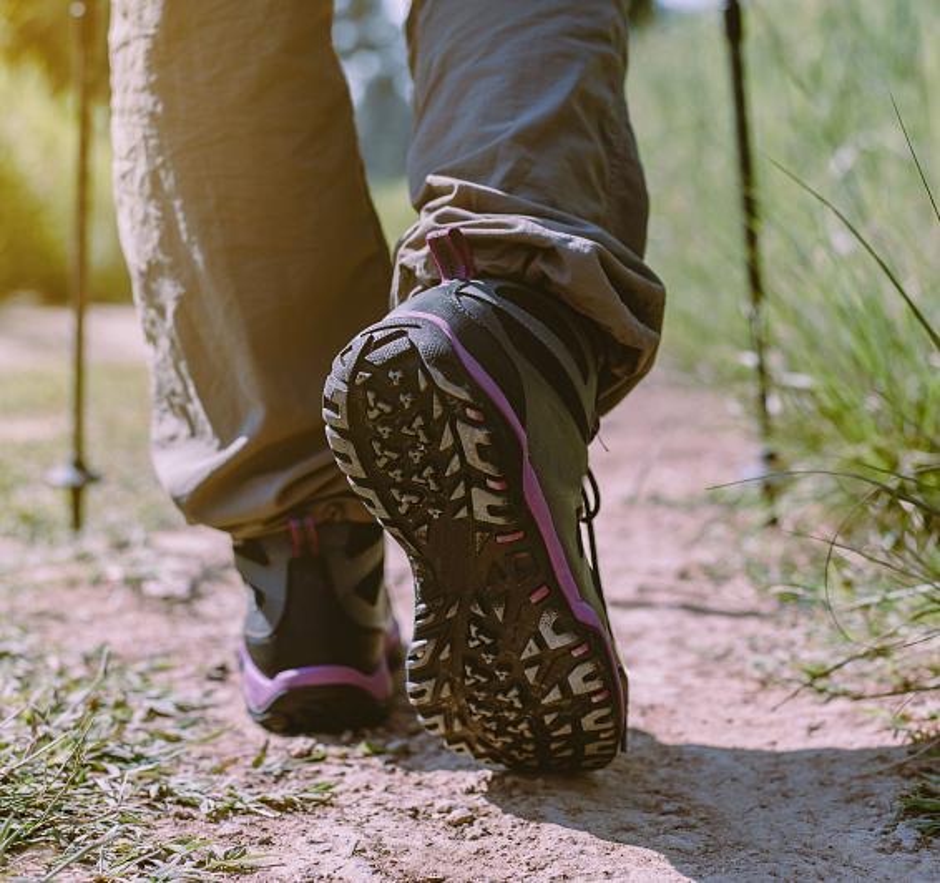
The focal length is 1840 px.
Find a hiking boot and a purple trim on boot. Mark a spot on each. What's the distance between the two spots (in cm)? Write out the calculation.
Hiking boot: pixel (489, 515), depth ~ 91.6 cm
Purple trim on boot: pixel (532, 497), depth ~ 91.6 cm
Offset across the image ~ 2.3 cm
Depth offset = 91.6 - 91.6 = 0.0 cm
Distance = sqrt(offset across the image**2 + depth offset**2) = sqrt(2.3**2 + 0.0**2) = 2.3 cm
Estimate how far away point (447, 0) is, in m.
1.04
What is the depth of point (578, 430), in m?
0.97
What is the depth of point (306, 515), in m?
1.13
